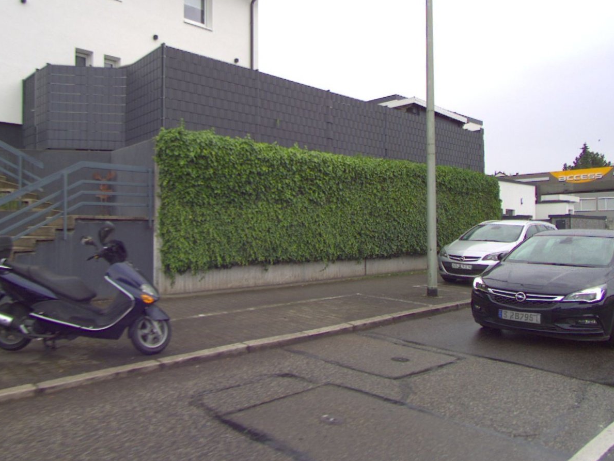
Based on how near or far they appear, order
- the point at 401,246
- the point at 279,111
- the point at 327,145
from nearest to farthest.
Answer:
the point at 279,111, the point at 327,145, the point at 401,246

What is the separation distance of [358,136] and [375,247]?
3008mm

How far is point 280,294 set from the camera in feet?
31.8

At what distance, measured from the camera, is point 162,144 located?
30.2ft

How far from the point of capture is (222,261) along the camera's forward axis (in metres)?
10.1

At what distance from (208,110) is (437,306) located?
19.2 ft

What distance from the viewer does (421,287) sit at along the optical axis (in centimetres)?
1150

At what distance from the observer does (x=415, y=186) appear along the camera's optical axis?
1494 cm

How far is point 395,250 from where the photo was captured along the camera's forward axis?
14.4 m

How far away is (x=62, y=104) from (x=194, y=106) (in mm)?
3094

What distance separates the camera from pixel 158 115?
991cm

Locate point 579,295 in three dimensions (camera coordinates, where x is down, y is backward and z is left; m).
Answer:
(0.76, -6.78, -3.31)

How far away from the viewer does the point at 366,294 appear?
10.0 m

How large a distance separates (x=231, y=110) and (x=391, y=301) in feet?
17.0

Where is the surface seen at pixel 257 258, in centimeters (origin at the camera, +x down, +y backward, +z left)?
(56, -1080, 104)

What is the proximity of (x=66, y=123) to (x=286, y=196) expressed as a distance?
5.11 metres

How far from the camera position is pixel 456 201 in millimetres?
16687

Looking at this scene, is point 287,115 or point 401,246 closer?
point 287,115

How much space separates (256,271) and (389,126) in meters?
6.61

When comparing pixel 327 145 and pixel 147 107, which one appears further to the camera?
pixel 327 145

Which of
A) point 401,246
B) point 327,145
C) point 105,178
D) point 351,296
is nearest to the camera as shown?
point 351,296

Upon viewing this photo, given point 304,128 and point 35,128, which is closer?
point 35,128

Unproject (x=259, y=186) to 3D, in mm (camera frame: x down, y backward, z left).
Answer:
(-881, -10640, 1000)
